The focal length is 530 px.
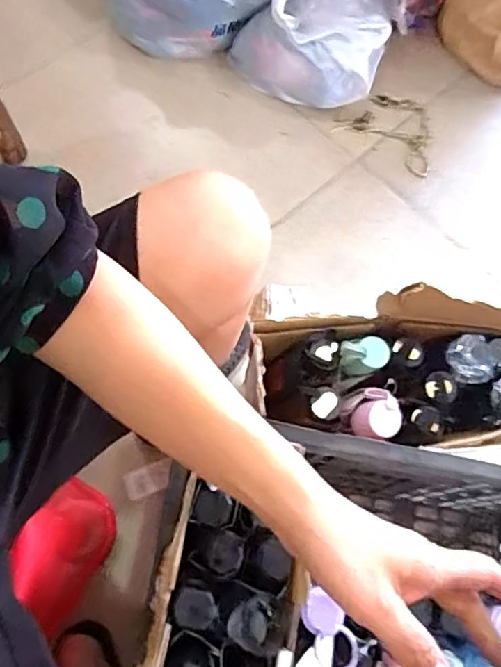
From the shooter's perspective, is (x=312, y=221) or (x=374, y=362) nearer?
(x=374, y=362)

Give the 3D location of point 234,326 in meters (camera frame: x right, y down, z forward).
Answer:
(-0.017, -0.009, 0.537)

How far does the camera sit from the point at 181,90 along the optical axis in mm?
1037

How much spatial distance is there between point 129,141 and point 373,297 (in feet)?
1.855

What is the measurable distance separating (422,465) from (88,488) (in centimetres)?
47.0

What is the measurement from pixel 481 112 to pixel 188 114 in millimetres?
611

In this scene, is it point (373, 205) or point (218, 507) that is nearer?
point (218, 507)

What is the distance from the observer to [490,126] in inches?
42.40

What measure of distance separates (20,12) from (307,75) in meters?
0.656

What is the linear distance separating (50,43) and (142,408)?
41.45 inches

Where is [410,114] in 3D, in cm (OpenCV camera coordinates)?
(33.0, -45.6, 107.4)

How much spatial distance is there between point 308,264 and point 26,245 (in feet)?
2.358

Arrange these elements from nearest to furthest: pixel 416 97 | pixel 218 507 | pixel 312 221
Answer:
pixel 218 507, pixel 312 221, pixel 416 97

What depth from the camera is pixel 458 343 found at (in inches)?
25.02

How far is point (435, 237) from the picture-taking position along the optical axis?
99.5cm

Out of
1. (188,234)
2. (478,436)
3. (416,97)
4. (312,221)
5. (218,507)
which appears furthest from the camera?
(416,97)

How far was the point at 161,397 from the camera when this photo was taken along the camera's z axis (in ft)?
1.044

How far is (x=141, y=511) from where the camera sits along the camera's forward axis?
0.810 metres

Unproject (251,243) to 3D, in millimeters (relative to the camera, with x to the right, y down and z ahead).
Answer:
(0, -79, 454)

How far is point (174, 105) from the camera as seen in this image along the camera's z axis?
3.380 feet

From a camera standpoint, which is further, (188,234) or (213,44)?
(213,44)

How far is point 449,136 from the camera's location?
1058 millimetres

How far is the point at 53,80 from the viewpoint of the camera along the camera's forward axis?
103.7 centimetres
